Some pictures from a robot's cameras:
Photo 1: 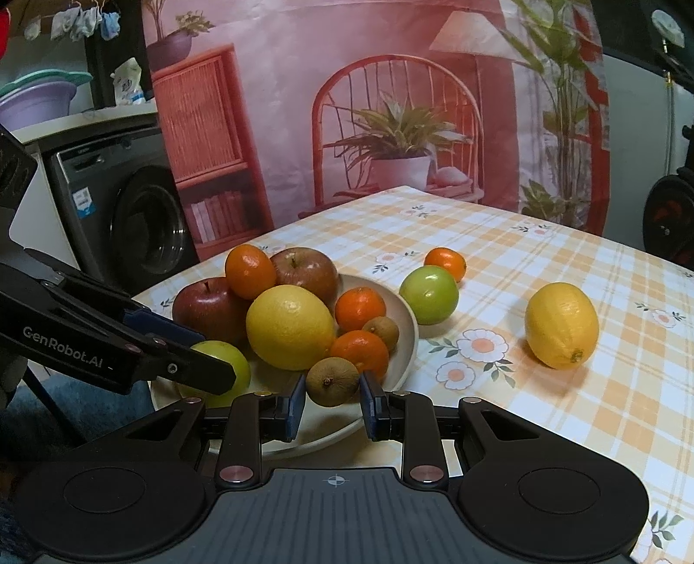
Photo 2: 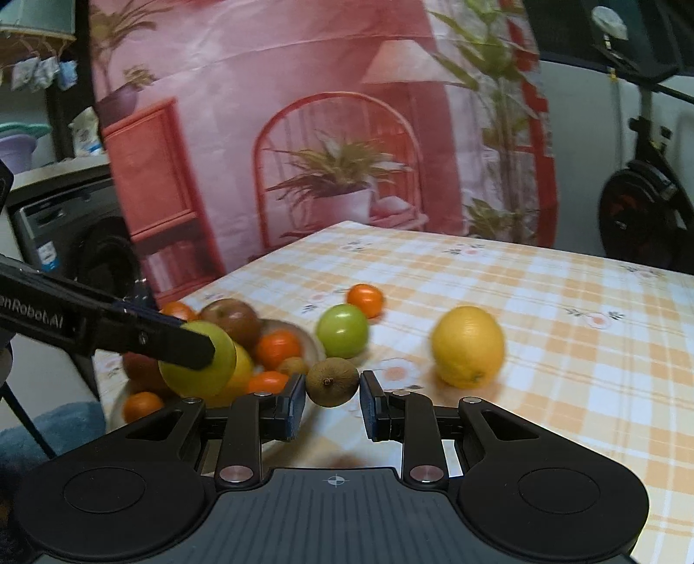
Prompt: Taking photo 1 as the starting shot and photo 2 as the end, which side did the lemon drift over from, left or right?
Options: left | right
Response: left

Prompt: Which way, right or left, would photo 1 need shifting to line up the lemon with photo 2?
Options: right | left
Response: right

